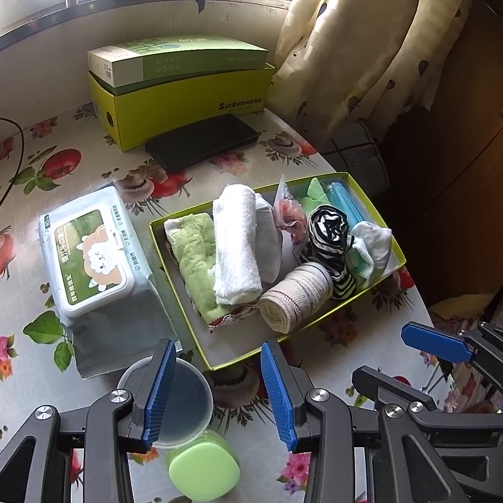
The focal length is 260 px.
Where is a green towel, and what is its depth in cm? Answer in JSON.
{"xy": [193, 255], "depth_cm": 22.9}
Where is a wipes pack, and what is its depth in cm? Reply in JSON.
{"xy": [92, 255], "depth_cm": 19.2}
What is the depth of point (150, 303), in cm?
20.0
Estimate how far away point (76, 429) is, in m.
0.07
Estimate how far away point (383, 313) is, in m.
0.28
